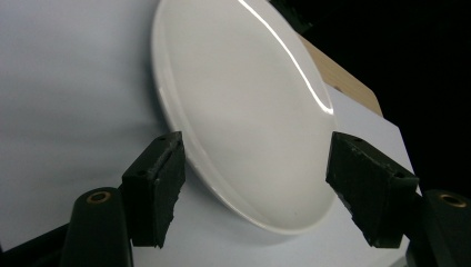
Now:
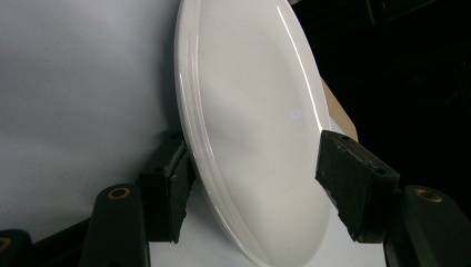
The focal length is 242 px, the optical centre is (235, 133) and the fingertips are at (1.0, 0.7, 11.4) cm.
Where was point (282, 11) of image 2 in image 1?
[256, 8]
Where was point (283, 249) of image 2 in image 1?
[289, 215]
